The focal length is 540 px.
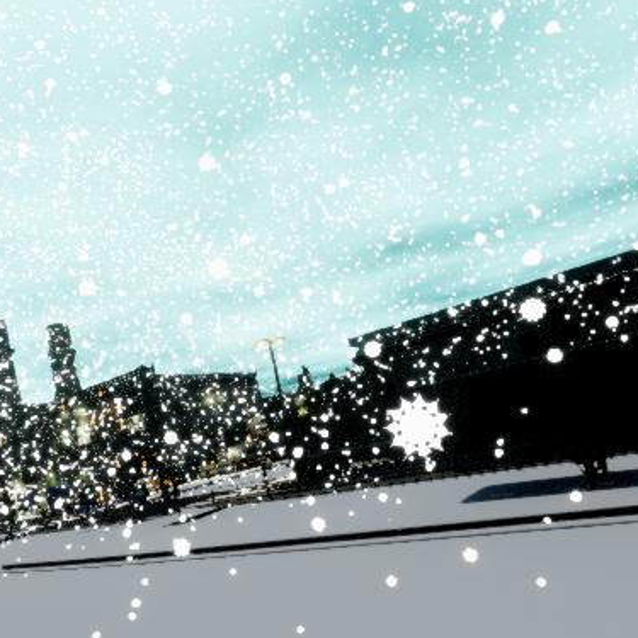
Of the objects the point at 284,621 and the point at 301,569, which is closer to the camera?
the point at 284,621

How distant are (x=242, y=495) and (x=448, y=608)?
82.2 ft

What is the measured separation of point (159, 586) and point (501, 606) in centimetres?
943

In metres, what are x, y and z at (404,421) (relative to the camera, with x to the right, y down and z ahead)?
(0.18, 0.23, 1.16)

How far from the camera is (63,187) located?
1084 centimetres

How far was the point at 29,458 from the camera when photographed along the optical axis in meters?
69.3

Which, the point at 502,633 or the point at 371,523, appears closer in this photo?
the point at 502,633

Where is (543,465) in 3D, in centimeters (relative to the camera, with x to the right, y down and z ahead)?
(846, 575, 2093)

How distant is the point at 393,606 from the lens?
8.91 metres

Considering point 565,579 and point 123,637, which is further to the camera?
point 123,637

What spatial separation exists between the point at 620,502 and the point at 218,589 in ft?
30.4

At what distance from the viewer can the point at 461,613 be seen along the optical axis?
808 centimetres

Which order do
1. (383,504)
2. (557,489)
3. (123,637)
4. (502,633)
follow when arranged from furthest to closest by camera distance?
(383,504)
(557,489)
(123,637)
(502,633)

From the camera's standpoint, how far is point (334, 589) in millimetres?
10485

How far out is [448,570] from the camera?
10.4m

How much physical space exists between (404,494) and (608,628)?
14809mm

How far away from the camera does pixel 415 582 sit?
9.97m

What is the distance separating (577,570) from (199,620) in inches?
275

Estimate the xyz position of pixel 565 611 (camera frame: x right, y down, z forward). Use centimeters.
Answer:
(343, 416, 749)

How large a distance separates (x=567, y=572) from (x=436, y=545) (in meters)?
3.88

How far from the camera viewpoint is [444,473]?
925 inches

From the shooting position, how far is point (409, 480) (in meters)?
24.0

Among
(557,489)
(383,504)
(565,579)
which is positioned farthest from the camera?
(383,504)
